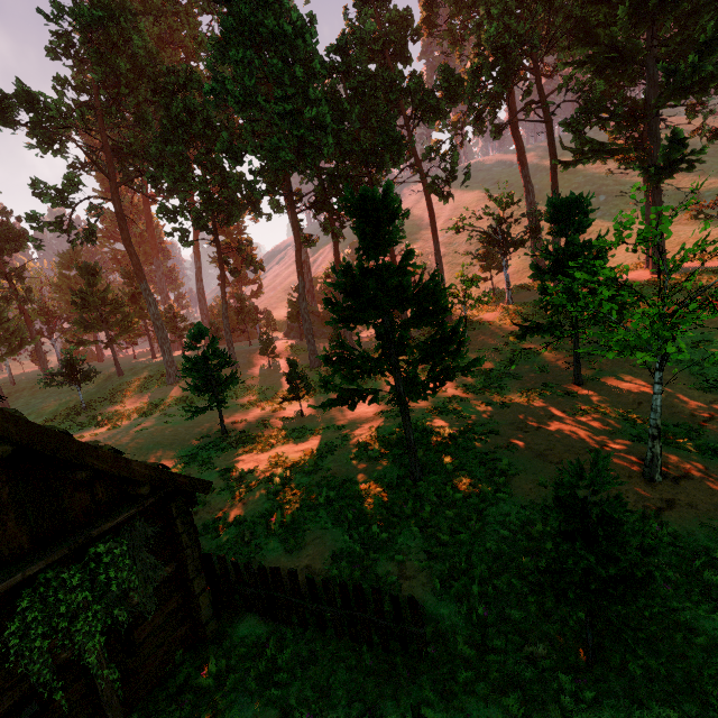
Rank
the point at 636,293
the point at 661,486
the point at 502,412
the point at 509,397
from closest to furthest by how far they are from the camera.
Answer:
the point at 636,293, the point at 661,486, the point at 502,412, the point at 509,397

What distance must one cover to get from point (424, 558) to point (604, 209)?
55174 mm

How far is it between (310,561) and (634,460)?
10.3m

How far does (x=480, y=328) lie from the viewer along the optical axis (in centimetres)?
2786

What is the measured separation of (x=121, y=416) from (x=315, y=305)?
25216 millimetres

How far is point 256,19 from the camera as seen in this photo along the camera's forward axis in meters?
24.0

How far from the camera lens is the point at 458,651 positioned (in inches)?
247

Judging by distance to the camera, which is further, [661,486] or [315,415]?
[315,415]

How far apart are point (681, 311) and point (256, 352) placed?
33.7 m

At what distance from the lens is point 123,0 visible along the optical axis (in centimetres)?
2938

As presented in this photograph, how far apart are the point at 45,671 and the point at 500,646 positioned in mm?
7380

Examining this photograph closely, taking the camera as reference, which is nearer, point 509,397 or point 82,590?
point 82,590

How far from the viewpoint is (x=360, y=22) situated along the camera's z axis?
30.0m

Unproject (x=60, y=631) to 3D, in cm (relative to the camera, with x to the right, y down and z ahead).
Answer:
(-486, 442, 584)

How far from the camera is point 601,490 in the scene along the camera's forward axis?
198 inches

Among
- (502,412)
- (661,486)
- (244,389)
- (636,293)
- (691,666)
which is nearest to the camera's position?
(691,666)

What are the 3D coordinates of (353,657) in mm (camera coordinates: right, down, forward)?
(-95, 5608, 6734)

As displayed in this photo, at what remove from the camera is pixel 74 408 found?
30.8 m

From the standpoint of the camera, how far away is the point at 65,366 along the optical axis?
28.8m

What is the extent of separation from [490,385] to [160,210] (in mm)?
27338

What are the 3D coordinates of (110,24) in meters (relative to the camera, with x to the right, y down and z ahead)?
(-19.01, -25.62, 27.47)

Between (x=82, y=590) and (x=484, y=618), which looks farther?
(x=484, y=618)

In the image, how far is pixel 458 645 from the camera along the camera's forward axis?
6.33 meters
